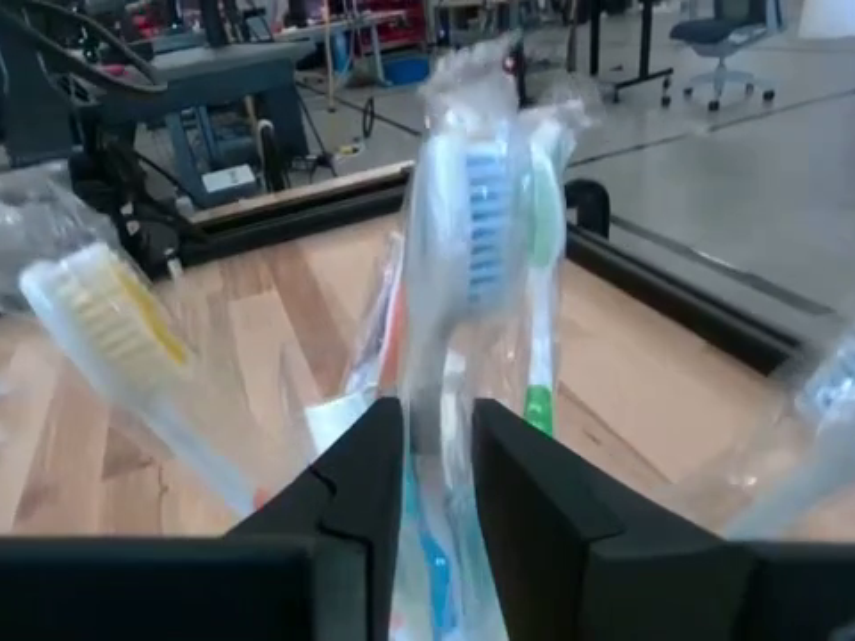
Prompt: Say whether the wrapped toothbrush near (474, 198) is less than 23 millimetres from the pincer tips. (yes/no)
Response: no

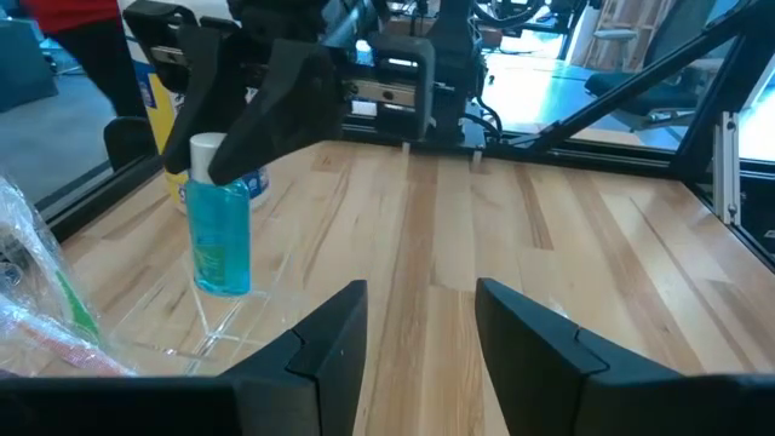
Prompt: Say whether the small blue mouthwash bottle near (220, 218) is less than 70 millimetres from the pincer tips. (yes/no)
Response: no

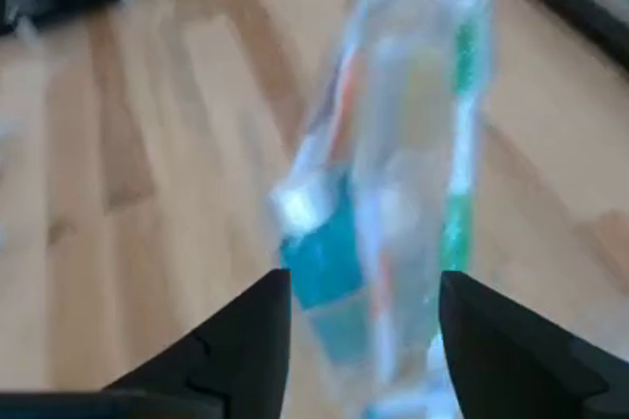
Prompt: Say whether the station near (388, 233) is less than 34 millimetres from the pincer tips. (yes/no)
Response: no

